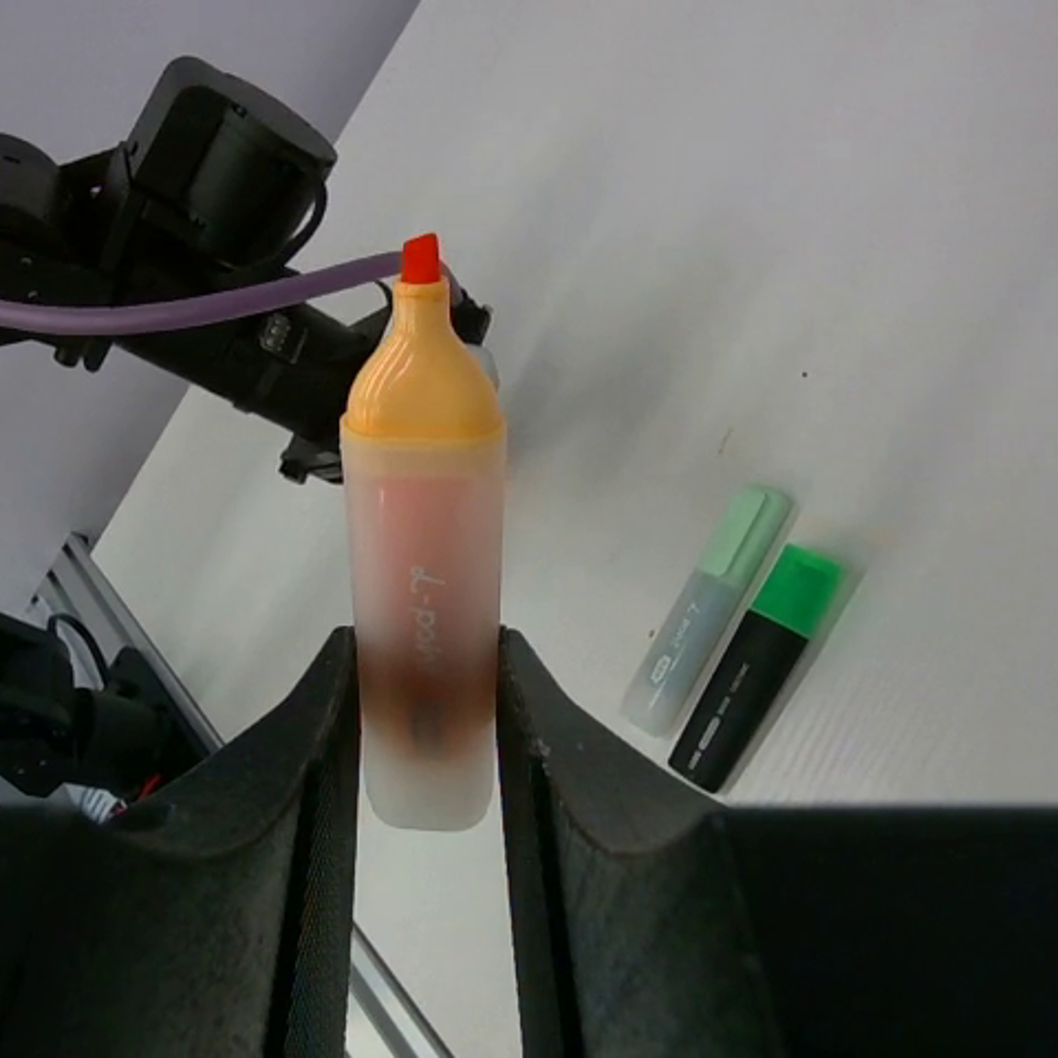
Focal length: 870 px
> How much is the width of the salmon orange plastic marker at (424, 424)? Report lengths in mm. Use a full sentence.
Width-wise, the salmon orange plastic marker at (424, 424) comes in at 22 mm.
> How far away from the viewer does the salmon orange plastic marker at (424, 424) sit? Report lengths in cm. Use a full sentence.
From the lens, the salmon orange plastic marker at (424, 424) is about 11.5 cm away.
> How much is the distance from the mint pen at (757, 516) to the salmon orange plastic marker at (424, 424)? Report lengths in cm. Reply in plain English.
Straight-line distance, the mint pen at (757, 516) to the salmon orange plastic marker at (424, 424): 28.8 cm.
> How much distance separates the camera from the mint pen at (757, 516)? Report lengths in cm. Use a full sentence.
The depth of the mint pen at (757, 516) is 36.9 cm.
